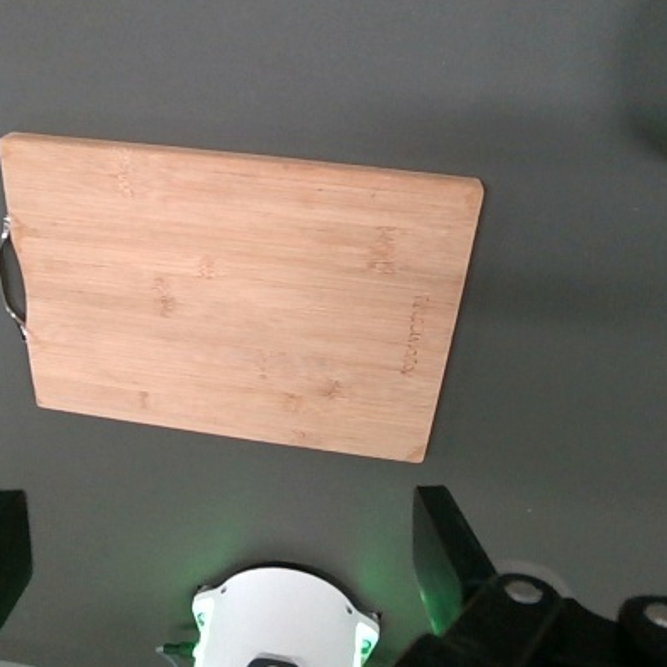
how far do I still have to push forward to be even with the wooden cutting board near [254, 298]
[millimeters] Return JSON.
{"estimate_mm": 323}
Gripper-to-wooden cutting board near [254, 298] alignment offset, please. [millimeters] Return JSON. Use signs: + is right and up.
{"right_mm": 2, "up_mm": 21}
